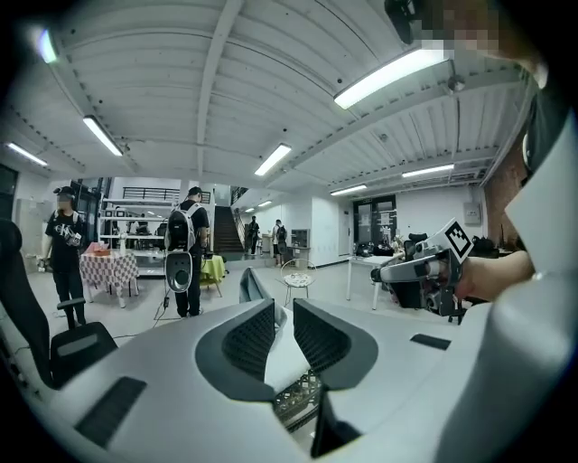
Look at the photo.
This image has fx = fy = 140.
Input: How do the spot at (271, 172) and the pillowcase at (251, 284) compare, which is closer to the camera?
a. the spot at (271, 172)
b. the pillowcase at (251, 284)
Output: b
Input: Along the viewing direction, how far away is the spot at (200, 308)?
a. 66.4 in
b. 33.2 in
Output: a
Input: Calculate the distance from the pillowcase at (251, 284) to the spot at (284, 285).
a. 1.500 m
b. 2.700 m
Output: b
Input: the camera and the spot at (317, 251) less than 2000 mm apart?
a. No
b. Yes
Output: a
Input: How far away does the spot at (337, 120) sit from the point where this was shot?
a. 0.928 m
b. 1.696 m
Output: b
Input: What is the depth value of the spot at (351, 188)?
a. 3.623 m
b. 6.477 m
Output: a
